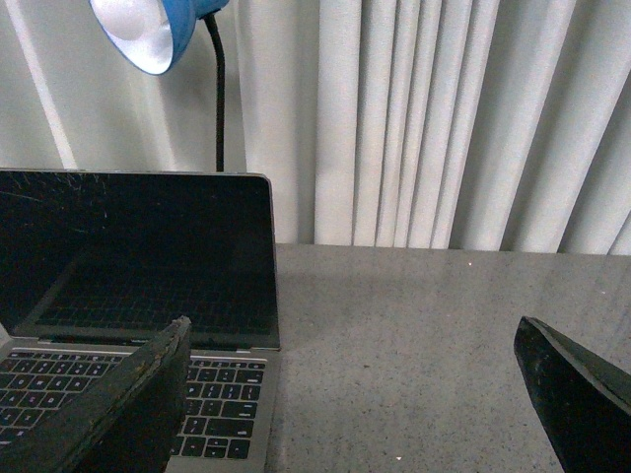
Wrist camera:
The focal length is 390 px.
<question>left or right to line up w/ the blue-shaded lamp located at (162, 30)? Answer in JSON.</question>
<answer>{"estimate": "left"}</answer>
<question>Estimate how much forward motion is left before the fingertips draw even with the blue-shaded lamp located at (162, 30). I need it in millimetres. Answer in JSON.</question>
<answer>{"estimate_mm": 327}</answer>
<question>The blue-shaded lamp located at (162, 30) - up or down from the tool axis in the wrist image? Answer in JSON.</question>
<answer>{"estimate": "up"}</answer>
